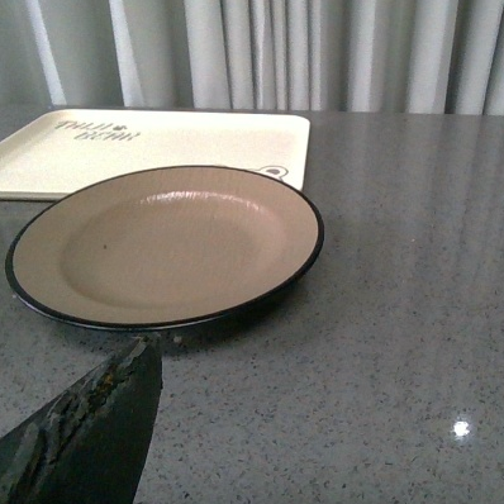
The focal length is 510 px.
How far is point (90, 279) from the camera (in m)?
0.379
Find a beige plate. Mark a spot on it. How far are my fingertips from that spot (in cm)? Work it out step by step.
Where the fingertips would meet: at (354, 350), depth ≈ 10.0 cm
Beige plate: at (163, 248), depth ≈ 41.5 cm
Ahead = object depth - fingertip depth = 41.5 - 10.0 = 31.5 cm
Right of the fingertips ≈ -13.2 cm
Down from the fingertips ≈ -1.3 cm
Straight-line distance = √(ahead² + right² + down²) = √(31.5² + (-13.2)² + (-1.3)²) = 34.2 cm
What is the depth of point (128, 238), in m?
0.426
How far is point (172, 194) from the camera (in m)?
0.466
